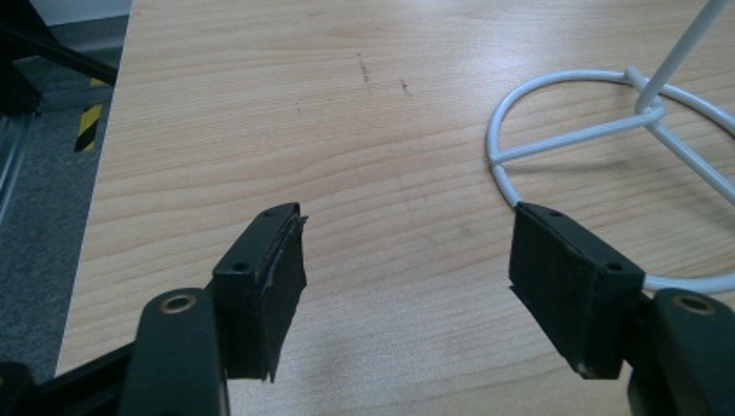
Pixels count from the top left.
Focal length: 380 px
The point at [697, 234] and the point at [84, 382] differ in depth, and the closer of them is the point at [84, 382].
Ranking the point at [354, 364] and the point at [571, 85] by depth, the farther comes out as the point at [571, 85].
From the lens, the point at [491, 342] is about 141 millimetres away.
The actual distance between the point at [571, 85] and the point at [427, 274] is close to 153 millimetres.
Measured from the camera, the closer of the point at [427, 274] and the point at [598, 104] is the point at [427, 274].
